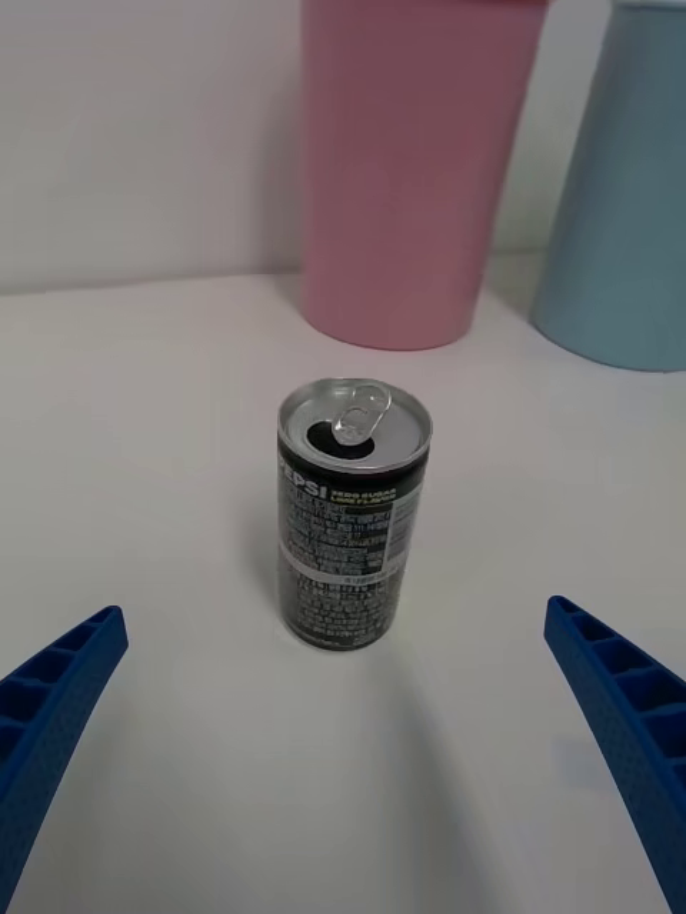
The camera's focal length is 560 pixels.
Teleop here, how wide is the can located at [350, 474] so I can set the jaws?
4.9 cm.
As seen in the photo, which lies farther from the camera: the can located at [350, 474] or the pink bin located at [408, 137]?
The pink bin.
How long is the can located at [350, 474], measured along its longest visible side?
11.1 cm.
